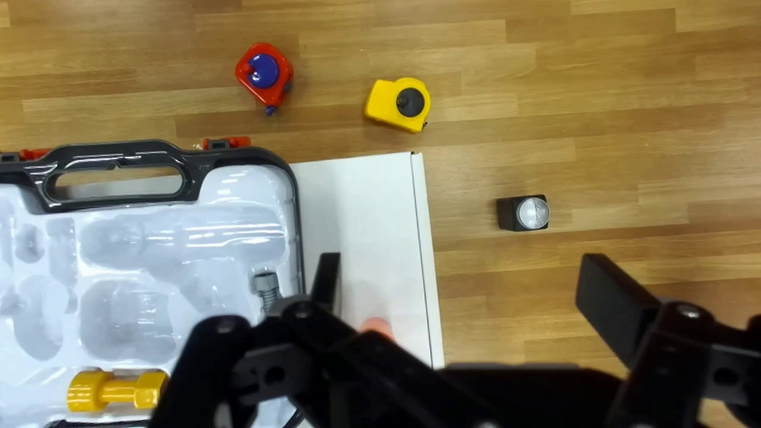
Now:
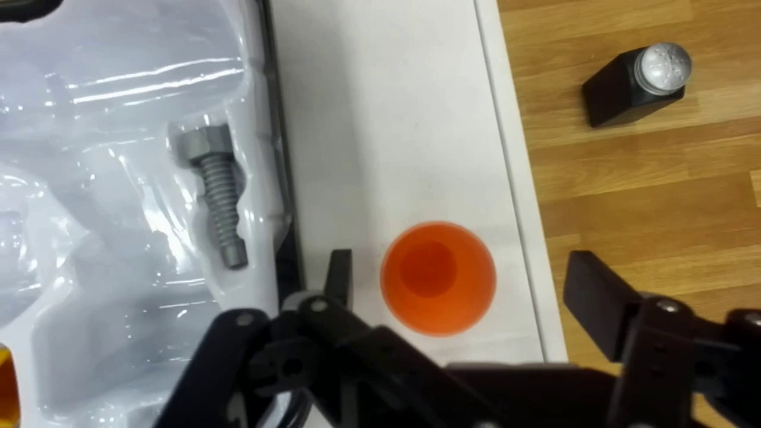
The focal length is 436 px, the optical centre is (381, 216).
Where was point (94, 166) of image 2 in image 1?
[198, 273]
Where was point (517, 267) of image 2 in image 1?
[426, 336]
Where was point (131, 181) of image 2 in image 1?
[218, 281]
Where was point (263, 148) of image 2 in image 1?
[293, 286]
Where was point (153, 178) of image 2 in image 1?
[230, 281]
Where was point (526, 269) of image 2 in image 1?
[431, 337]
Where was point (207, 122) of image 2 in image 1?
[265, 269]
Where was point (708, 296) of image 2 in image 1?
[563, 341]
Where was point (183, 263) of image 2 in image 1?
hidden
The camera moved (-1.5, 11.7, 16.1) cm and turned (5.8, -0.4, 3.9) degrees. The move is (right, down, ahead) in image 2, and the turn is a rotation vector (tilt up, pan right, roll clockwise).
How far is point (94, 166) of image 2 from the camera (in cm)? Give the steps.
Same point in image 1: (198, 273)
Lens distortion: small
Corrected for the turn = (198, 273) rotated by (-5.8, 0.4, -3.9) degrees = (204, 331)
Disparity in y = 331 - 166 = 165 px
Pixels from centre = 331 - 216 = 115 px
Depth = (focal length * move down - pixels from centre * move ahead) / disparity = (436 * 11.7 - 115 * 16.1) / 165 = (5101.2 - 1851.5) / 165 = 3249.7 / 165 = 19.7 cm
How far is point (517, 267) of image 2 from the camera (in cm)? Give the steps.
Same point in image 1: (426, 336)
Lens distortion: small
Corrected for the turn = (426, 336) rotated by (-5.8, 0.4, -3.9) degrees = (441, 381)
Disparity in y = 381 - 267 = 114 px
Pixels from centre = 381 - 216 = 165 px
Depth = (focal length * move down - pixels from centre * move ahead) / disparity = (436 * 11.7 - 165 * 16.1) / 114 = (5101.2 - 2656.5) / 114 = 2444.7 / 114 = 21.4 cm
